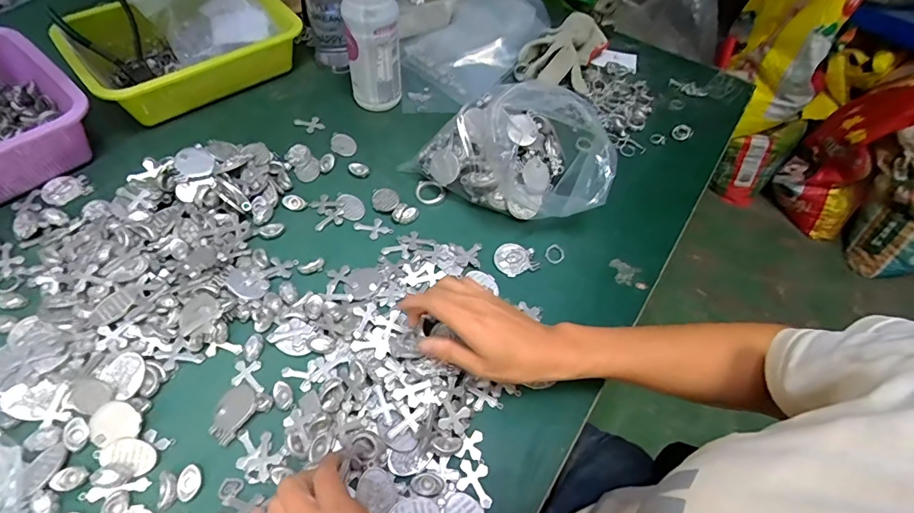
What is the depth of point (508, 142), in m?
0.47
